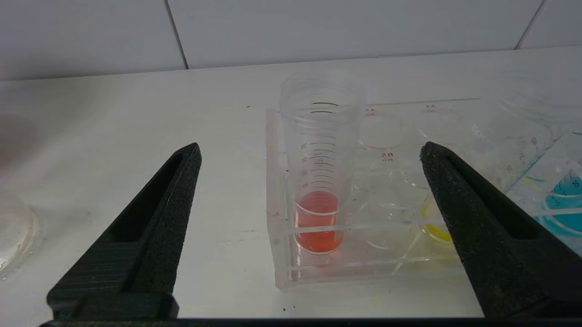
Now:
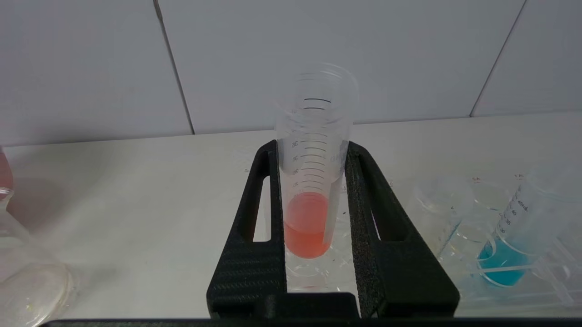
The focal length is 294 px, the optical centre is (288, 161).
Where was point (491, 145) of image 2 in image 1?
[543, 80]
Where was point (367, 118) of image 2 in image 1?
[390, 50]
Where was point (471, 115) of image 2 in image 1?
[517, 48]
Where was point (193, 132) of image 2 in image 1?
[186, 67]
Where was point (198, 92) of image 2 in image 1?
[188, 13]
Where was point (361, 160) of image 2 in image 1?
on the gripper
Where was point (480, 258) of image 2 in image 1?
[548, 198]
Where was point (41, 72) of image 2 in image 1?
out of view
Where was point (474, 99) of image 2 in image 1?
[524, 26]
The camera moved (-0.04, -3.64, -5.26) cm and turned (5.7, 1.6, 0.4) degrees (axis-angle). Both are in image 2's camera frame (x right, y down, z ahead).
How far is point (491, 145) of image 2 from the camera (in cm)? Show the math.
Same point in image 1: (543, 80)
Lens distortion: small
Corrected for the turn = (543, 80) rotated by (-5.7, -1.6, -0.4) degrees = (523, 111)
Parallax in y = 111 − 145 = -34 px
Pixels from centre = 111 − 161 = -50 px
Depth = (focal length × move down − pixels from centre × move ahead) / parallax = (294 × (-3.64) − (-50) × (-5.26)) / (-34) = (-1070.16 − 263) / (-34) = -1333.16 / (-34) = 39.2 cm
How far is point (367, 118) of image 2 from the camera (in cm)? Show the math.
Same point in image 1: (390, 50)
Lens distortion: small
Corrected for the turn = (390, 50) rotated by (-5.7, -1.6, -0.4) degrees = (377, 82)
Parallax in y = 82 − 118 = -36 px
Pixels from centre = 82 − 161 = -79 px
Depth = (focal length × move down − pixels from centre × move ahead) / parallax = (294 × (-3.64) − (-79) × (-5.26)) / (-36) = (-1070.16 − 415.54) / (-36) = -1485.7 / (-36) = 41.3 cm
